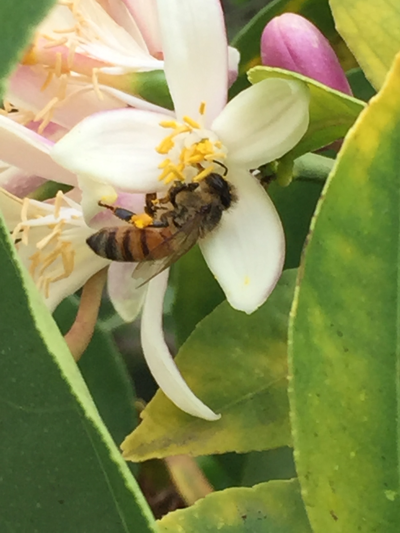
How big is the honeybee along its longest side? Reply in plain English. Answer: I'd say 1.3 centimeters.
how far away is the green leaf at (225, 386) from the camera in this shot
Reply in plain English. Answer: Its depth is about 9.5 centimeters.
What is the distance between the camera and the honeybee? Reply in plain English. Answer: Around 9.0 centimeters.
